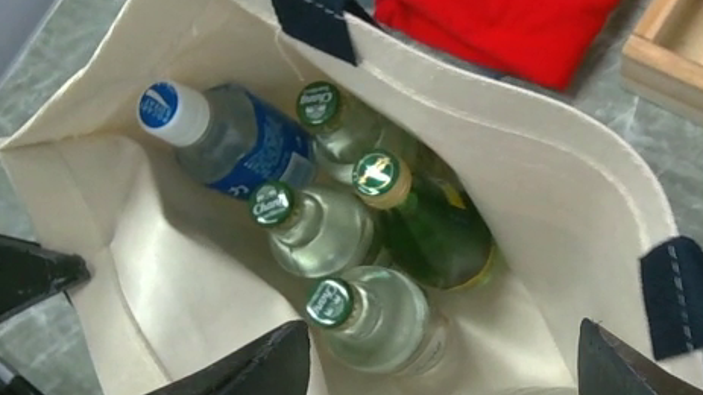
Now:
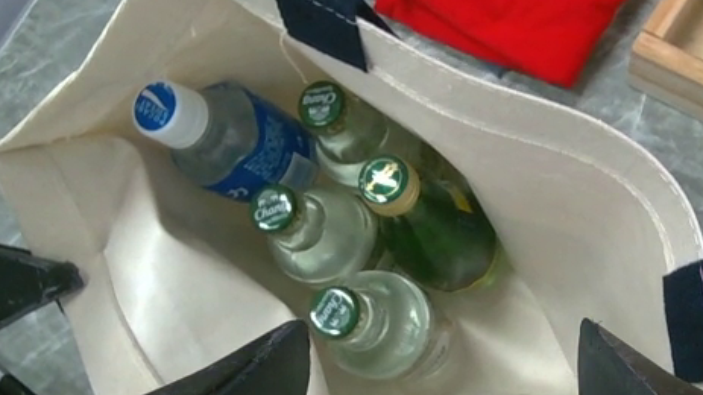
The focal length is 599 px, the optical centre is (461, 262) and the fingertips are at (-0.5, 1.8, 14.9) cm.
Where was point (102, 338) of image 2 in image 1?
[107, 326]
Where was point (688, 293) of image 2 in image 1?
[661, 271]
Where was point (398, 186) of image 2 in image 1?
[390, 179]
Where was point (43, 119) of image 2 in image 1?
[51, 115]
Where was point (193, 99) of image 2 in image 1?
[195, 98]
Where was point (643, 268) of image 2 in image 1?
[622, 253]
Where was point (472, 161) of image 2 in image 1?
[460, 153]
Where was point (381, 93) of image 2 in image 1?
[371, 87]
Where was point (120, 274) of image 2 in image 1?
[125, 265]
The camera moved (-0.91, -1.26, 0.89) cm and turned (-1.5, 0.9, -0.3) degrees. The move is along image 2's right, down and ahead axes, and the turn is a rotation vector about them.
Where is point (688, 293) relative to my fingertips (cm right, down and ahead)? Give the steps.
Same point in image 1: (661, 271)
Lens distortion: small
Without the rotation = (661, 271) rotated by (1.5, -0.9, 0.3) degrees = (651, 256)
Shift in x = 651 - 688 = -37 px
Pixels from centre = 651 - 461 = 190 px
Depth = (focal length * move right - pixels from centre * move ahead) / shift = (599 * (-0.91) - 190 * 0.89) / (-37) = (-545.09 - 169.1) / (-37) = -714.19 / (-37) = 19.3 cm
Right of the camera = (x - centre x) * depth / focal length = (688 - 461) * 19.3 / 599 = 7.3 cm
Down from the camera = (y - centre y) * depth / focal length = (293 - 262) * 19.3 / 599 = 1.0 cm
Offset = (right, down, depth) - fingertips = (7.3, 1.0, 19.3) - (-0.5, 1.8, 14.9) = (7.8, -0.8, 4.4) cm
Between the fingers? no
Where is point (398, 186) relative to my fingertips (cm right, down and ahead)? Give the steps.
Same point in image 1: (390, 179)
Lens distortion: small
Without the rotation = (390, 179) rotated by (1.5, -0.9, 0.3) degrees = (381, 162)
Shift in y = 162 - 186 = -24 px
Pixels from centre = 162 - 262 = -100 px
Depth = (focal length * move down - pixels from centre * move ahead) / shift = (599 * (-1.26) - (-100) * 0.89) / (-24) = (-754.74 - (-89)) / (-24) = -665.74 / (-24) = 27.7 cm
Right of the camera = (x - centre x) * depth / focal length = (398 - 461) * 27.7 / 599 = -2.9 cm
Down from the camera = (y - centre y) * depth / focal length = (186 - 262) * 27.7 / 599 = -3.5 cm
Offset = (right, down, depth) - fingertips = (-2.9, -3.5, 27.7) - (-0.5, 1.8, 14.9) = (-2.4, -5.3, 12.8) cm
Between the fingers? no
